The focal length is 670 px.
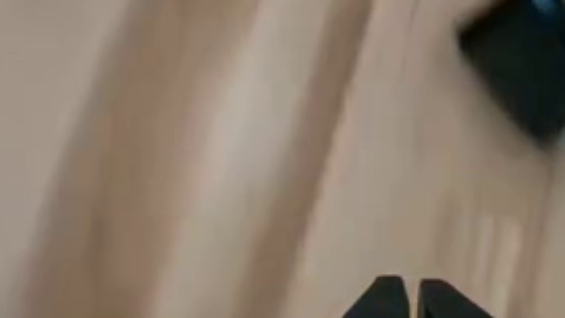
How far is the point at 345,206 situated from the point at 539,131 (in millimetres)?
96

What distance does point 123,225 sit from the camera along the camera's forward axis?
232 mm

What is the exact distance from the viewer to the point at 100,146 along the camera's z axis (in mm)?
237

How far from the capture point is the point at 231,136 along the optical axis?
0.819 feet

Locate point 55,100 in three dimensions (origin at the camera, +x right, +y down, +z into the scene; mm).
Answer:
(-75, -19, 238)

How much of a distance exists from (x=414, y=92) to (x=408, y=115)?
0.011m

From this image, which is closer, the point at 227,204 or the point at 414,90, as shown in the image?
the point at 227,204

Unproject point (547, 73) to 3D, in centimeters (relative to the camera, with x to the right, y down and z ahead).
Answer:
(11.4, -3.7, 28.0)

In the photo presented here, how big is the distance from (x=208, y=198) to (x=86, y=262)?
4.5cm

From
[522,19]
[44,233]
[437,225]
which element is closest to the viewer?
[44,233]

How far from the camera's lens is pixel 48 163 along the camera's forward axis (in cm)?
23.2

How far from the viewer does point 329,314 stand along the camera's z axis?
0.789 ft

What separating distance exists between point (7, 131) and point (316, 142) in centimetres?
10.5

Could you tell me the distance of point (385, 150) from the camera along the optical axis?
10.37 inches

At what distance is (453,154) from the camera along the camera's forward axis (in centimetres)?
27.1

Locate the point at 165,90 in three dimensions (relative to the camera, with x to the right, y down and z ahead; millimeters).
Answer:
(-41, -24, 248)

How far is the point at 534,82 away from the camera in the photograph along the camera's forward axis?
279 mm

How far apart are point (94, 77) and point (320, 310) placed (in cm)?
11.3

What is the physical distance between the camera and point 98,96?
0.794 ft

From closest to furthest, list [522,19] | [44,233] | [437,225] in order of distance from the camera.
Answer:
[44,233] < [437,225] < [522,19]

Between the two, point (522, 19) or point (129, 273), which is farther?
point (522, 19)

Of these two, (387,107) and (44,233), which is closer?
(44,233)

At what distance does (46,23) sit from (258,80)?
0.075 m
